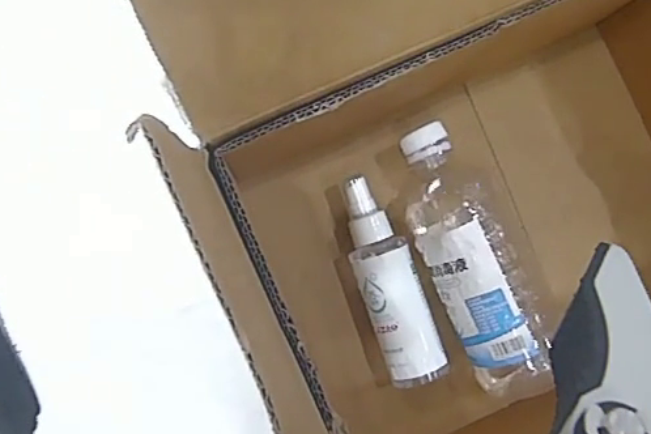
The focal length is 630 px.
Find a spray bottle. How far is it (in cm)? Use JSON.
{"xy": [392, 307], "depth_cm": 40.6}
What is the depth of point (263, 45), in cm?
25.2
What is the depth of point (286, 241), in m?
0.438
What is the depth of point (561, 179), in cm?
44.6
